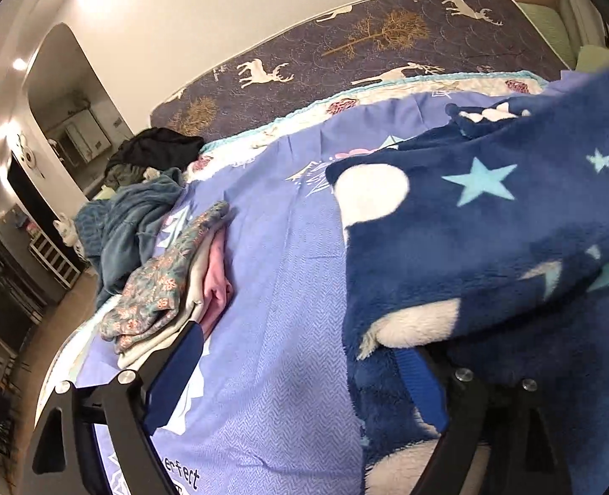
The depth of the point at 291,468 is 9.5 centimeters.
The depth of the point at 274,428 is 11.6 centimeters.
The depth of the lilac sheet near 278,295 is 21.0 centimeters.
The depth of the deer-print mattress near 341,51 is 79.1 centimeters.
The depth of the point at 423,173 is 16.8 centimeters.
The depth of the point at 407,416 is 7.9 centimeters.
